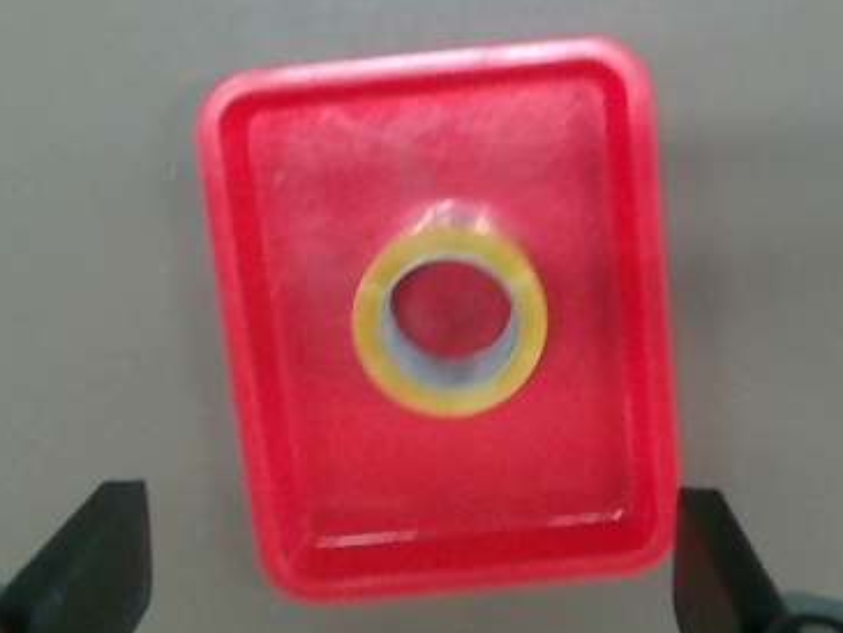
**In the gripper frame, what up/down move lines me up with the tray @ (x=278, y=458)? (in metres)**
Down: 0.158 metres.

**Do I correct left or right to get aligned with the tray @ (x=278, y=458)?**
Left.

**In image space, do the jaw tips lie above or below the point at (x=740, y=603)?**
Above.

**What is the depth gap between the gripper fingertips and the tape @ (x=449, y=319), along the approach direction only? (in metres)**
0.397 metres.

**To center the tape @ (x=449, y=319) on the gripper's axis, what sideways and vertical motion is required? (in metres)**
Left: 0.004 metres; down: 0.073 metres.

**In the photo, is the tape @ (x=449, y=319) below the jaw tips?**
No.

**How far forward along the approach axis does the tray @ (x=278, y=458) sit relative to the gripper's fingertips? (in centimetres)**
38.2 centimetres.

